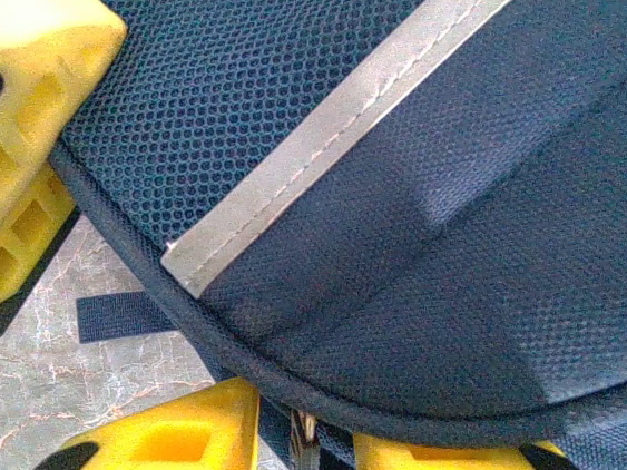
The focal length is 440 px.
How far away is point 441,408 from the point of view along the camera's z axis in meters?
0.06

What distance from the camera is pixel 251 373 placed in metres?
0.07

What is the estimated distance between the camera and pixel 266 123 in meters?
0.07

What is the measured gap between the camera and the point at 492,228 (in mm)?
67

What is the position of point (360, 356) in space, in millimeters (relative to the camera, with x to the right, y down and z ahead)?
(7, 19, 69)

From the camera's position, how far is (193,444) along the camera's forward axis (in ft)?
0.23

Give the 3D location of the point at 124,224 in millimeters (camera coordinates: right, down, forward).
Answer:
(-34, -2, 76)

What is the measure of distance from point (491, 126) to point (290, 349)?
48 millimetres

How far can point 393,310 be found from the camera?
2.71 inches

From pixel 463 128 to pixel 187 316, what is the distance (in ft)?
0.18

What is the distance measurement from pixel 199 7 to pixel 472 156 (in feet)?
0.19

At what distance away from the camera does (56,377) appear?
0.28 m

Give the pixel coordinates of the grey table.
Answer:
(25,394)

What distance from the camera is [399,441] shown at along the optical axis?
0.212ft

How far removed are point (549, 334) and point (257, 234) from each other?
0.05 m

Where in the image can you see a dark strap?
(114, 316)
